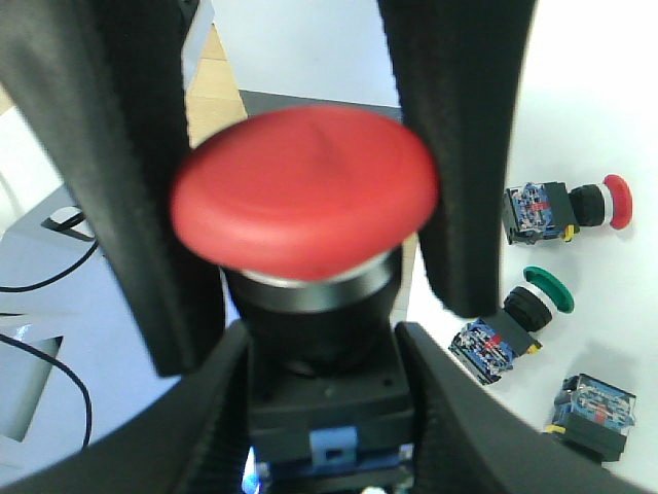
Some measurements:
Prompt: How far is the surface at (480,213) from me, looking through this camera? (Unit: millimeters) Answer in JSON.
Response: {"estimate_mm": 79}

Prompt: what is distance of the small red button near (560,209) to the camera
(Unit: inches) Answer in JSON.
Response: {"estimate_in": 14.1}

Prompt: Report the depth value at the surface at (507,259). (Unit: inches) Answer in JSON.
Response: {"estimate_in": 14.9}

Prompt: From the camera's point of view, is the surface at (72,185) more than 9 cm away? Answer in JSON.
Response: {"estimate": false}

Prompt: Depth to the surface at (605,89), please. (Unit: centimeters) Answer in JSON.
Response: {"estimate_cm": 41.8}

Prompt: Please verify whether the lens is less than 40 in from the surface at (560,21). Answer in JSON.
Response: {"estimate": true}

